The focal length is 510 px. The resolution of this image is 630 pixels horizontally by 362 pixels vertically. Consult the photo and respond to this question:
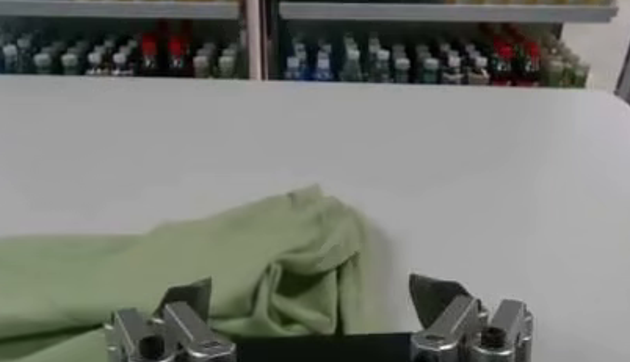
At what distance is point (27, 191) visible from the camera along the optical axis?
1.281 ft

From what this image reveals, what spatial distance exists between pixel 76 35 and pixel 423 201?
1.498 metres

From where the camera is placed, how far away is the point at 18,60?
1406 mm

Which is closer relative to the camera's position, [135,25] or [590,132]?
[590,132]

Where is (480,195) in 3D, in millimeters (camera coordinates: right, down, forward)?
(128, 11, 394)

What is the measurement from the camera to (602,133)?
495 millimetres

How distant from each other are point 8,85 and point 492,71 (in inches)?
46.39

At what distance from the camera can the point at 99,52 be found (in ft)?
4.728

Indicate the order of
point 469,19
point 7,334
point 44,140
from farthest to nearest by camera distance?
point 469,19, point 44,140, point 7,334

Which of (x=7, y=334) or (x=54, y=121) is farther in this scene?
(x=54, y=121)

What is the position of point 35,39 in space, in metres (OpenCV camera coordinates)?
(-0.799, -0.401, 1.494)

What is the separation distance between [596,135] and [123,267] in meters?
0.439

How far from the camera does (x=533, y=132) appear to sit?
1.636 ft

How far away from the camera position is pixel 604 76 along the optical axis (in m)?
1.790

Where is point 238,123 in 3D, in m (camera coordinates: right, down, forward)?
(-0.074, -0.056, 0.506)

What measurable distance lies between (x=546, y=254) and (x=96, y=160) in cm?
35.7

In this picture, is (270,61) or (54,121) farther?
(270,61)

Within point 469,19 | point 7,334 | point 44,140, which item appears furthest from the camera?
point 469,19

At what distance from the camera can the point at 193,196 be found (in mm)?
387

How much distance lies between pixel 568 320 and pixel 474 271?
0.195ft

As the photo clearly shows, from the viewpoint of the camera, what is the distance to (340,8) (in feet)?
4.313

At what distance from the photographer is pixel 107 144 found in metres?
0.462

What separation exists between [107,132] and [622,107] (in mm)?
537
